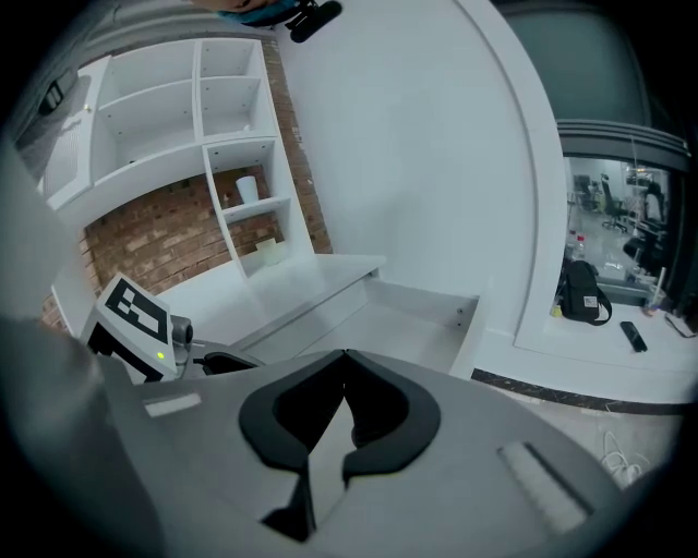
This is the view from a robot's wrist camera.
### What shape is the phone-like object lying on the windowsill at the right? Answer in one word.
Rectangular

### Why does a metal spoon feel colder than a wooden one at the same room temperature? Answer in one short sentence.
Metal conducts heat away from your hand faster than wood does.

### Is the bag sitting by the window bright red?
No, the bag by the window is black.

### Is it the case that point column 430, row 281 is closer to the camera than the spot at column 382, row 328? Answer in JSON.
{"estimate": false}

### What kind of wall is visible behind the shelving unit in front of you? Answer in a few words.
A reddish-brown brick wall

